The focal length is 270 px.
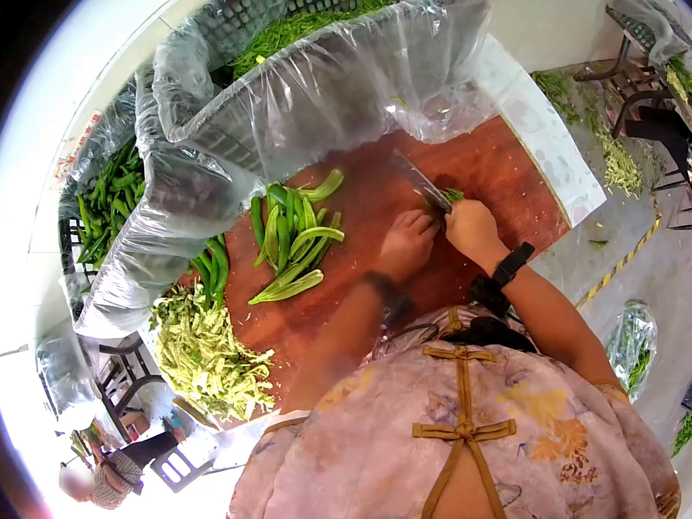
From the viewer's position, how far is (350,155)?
490 mm

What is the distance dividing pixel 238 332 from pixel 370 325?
12.14 inches

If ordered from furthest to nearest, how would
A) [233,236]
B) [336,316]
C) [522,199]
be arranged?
1. [233,236]
2. [522,199]
3. [336,316]

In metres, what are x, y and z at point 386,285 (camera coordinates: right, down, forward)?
(0.065, 0.042, 0.422)

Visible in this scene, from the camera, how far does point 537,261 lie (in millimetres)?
1013

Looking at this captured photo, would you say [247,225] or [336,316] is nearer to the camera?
[336,316]

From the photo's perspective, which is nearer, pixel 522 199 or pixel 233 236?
pixel 522 199

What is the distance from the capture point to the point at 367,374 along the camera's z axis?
25.0 centimetres

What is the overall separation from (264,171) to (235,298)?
26.6 cm

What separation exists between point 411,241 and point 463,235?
94 mm

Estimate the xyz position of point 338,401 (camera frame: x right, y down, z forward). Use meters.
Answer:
(-0.010, 0.133, 0.225)

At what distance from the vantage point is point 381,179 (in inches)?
18.69

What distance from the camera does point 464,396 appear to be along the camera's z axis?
199 millimetres

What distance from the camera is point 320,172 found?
0.498 metres

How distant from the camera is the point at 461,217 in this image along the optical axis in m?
0.352

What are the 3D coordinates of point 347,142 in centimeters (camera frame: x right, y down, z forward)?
(-0.3, -20.6, 43.8)

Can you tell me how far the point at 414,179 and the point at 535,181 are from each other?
0.846 ft

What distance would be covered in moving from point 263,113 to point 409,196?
11.42 inches

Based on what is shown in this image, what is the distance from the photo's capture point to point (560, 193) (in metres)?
0.421

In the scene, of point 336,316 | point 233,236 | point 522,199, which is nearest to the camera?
point 336,316

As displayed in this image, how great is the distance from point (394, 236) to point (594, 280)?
140.1 cm

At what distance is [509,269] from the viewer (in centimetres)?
31.4
